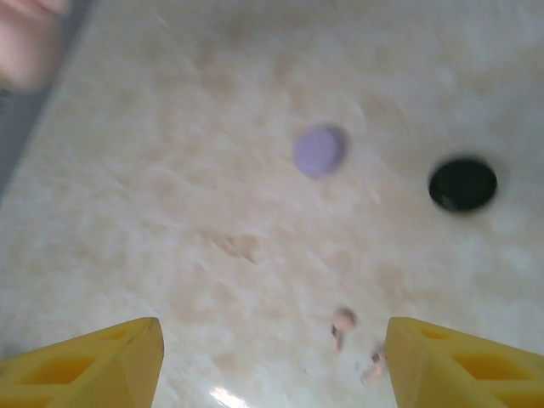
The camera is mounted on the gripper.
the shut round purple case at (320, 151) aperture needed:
6 centimeters
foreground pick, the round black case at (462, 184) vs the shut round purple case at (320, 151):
the round black case
